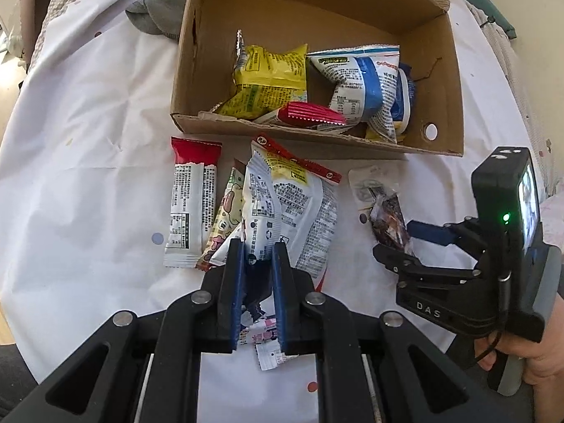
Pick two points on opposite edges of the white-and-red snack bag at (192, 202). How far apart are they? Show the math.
Real span ~ 3.4 cm
Edge pixels: (171, 202), (214, 204)
Apparent span = sqrt((214 - 171)**2 + (204 - 202)**2) = 43 px
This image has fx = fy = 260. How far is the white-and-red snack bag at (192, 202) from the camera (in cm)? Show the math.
Depth = focal length * real span / apparent span = 260 * 3.4 / 43 = 20.6 cm
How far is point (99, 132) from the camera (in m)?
0.205
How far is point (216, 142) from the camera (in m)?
0.221
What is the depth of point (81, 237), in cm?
17.2
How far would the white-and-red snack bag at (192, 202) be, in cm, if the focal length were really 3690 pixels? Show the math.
Depth = focal length * real span / apparent span = 3690 * 3.4 / 43 = 291.8 cm
